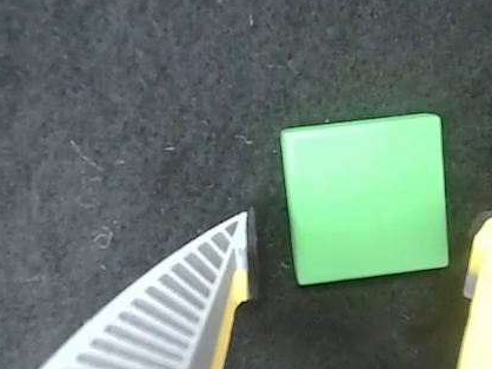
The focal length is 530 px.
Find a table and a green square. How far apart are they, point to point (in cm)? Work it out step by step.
Table: at (94, 51), depth ≈ 12.9 cm
Green square: at (361, 192), depth ≈ 12.6 cm
Offset in the image plane ≈ 7.3 cm
Depth offset = 12.9 − 12.6 = 0.3 cm
Straight-line distance = √(offset in the image plane² + depth offset²) = √(7.3² + 0.3²) = 7.3 cm
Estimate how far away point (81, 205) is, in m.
0.132
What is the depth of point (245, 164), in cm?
13.4
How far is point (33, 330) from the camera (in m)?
0.135
